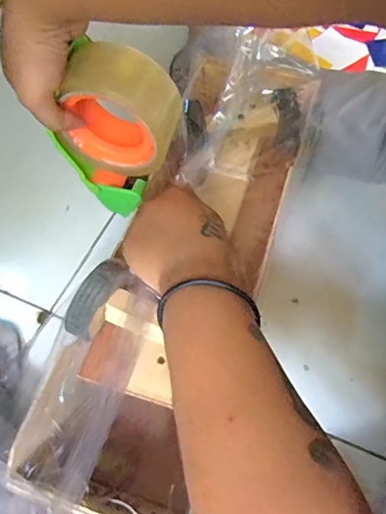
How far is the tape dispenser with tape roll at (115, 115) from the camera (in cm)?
37.1
